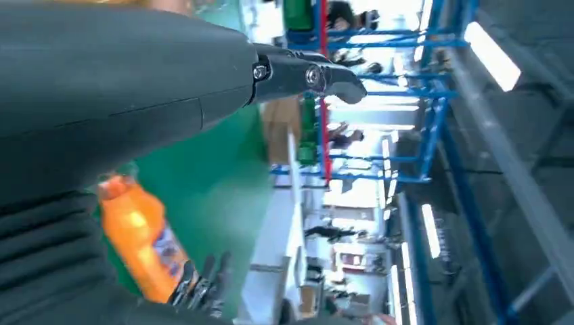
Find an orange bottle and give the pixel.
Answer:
(141, 238)

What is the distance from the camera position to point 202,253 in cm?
69.7
